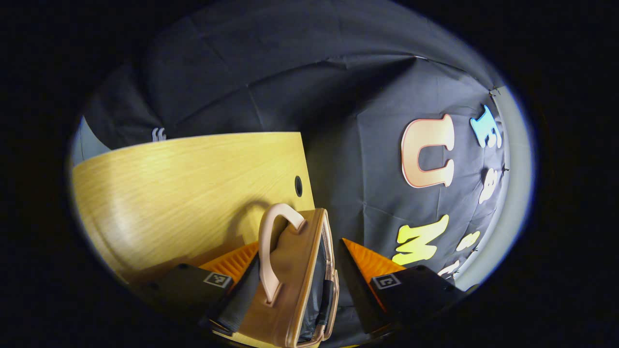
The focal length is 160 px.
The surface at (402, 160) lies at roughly 41.3 cm from the camera.
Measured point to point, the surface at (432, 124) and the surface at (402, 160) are 18.3 cm apart.
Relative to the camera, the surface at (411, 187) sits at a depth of 43.8 cm.
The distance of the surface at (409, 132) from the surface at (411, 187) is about 21.1 cm.
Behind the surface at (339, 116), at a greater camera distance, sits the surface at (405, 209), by 7.1 cm.
